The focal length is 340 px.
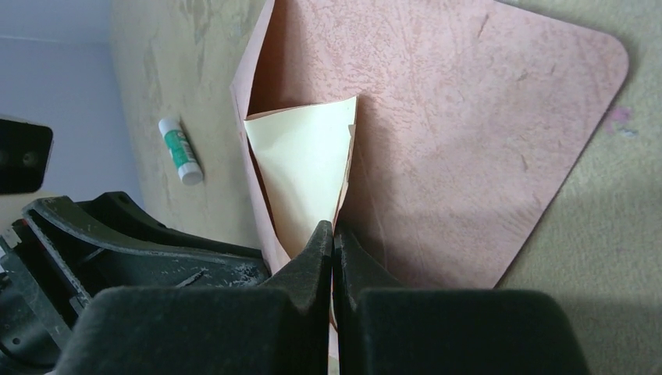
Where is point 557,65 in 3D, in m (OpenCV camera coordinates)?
(0.050, -0.029, 0.076)

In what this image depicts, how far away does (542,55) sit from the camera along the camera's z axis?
7.8 centimetres

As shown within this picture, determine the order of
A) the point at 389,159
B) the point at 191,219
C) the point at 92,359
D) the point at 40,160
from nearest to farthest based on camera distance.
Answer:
the point at 92,359 < the point at 389,159 < the point at 40,160 < the point at 191,219

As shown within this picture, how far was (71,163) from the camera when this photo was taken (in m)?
0.680

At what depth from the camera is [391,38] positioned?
0.112m

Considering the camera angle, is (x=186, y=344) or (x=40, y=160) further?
(x=40, y=160)

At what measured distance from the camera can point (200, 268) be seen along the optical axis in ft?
0.607

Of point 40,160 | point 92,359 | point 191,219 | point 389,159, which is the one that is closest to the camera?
point 92,359

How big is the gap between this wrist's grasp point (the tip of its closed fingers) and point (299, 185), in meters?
0.036

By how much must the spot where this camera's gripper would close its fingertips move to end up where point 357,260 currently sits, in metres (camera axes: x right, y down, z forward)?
(0.008, -0.005, -0.042)

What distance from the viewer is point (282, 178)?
16.6 centimetres

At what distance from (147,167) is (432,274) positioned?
0.579 metres

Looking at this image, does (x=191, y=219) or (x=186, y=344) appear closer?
(x=186, y=344)

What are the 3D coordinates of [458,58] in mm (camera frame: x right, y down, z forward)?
(34, -37, 95)

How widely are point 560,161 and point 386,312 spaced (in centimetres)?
6.9

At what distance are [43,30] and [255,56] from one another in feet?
2.540

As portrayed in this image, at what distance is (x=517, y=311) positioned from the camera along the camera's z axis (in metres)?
0.033

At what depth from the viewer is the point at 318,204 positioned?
0.156 m

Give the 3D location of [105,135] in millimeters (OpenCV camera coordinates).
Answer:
(-498, -122, 721)

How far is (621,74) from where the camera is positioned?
0.068 meters

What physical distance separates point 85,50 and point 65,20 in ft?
0.278

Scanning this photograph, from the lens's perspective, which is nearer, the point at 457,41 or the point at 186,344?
the point at 186,344

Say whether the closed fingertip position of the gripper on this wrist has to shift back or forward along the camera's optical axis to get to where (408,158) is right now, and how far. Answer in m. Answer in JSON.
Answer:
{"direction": "back", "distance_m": 0.032}

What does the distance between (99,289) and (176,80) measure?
22.9cm

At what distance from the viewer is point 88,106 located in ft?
2.342

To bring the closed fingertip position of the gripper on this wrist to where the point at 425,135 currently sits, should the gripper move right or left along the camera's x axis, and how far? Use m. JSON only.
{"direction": "right", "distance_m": 0.030}
